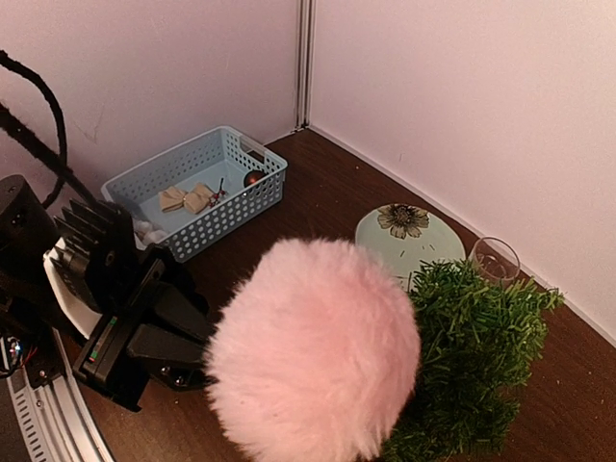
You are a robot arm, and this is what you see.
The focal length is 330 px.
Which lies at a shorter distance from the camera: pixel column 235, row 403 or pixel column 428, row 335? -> That's pixel column 235, row 403.
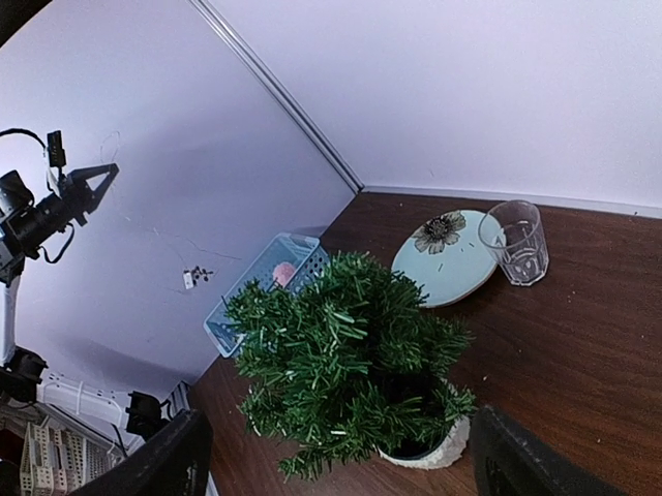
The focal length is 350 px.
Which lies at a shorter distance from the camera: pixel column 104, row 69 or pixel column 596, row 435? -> That's pixel column 596, row 435.
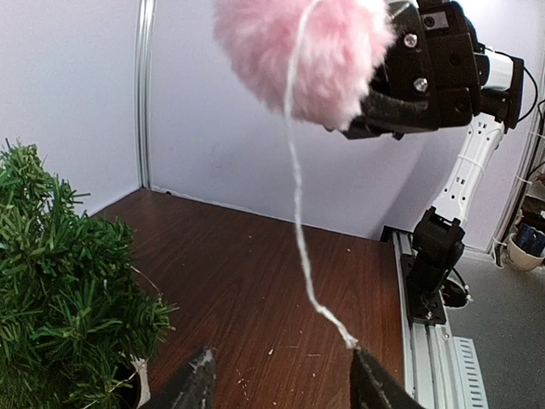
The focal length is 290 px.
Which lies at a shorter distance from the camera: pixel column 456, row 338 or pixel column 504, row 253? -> That's pixel column 456, row 338.
